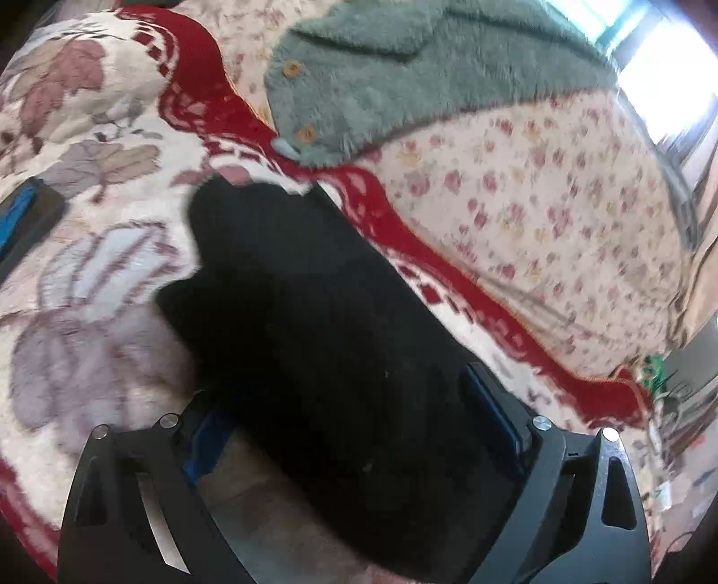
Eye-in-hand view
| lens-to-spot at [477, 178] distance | 33.8 centimetres |
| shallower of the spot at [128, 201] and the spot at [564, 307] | The spot at [128, 201] |
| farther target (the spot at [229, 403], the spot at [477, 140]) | The spot at [477, 140] |
